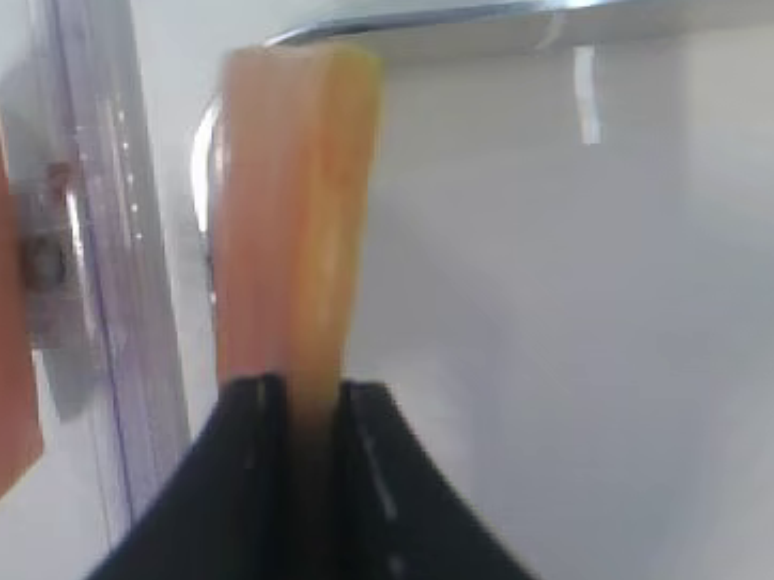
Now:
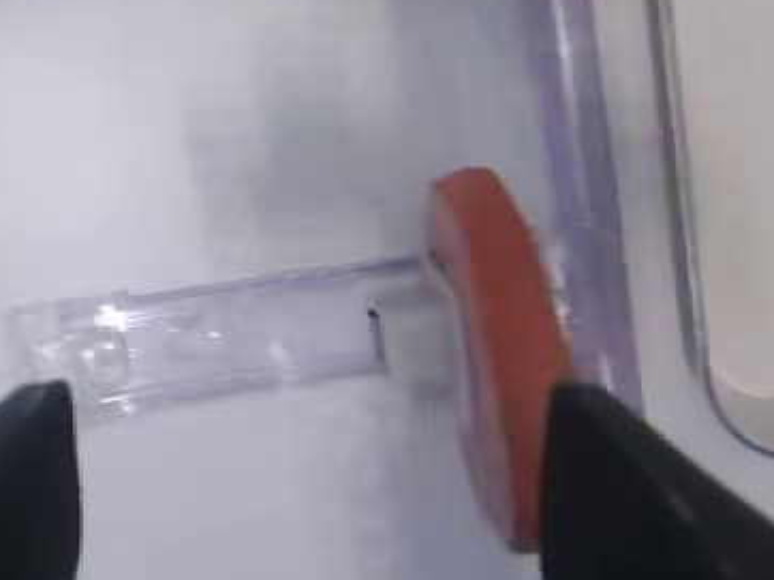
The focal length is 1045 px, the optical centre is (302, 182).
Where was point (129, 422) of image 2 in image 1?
out of view
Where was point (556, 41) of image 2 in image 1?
out of view
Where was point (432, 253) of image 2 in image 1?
out of view
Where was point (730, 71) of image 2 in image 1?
out of view
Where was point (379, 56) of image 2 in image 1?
out of view
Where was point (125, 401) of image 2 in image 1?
out of view
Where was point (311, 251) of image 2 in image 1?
out of view
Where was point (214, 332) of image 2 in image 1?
out of view
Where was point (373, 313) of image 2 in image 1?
out of view
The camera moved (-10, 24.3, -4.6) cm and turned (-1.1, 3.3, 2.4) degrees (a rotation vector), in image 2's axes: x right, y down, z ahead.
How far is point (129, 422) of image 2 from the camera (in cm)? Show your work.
Match in image 1: out of view, so can't triangulate
Depth by eye ≈ 32.0 cm
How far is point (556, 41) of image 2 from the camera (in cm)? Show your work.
Match in image 1: out of view, so can't triangulate
Depth by eye ≈ 30.7 cm
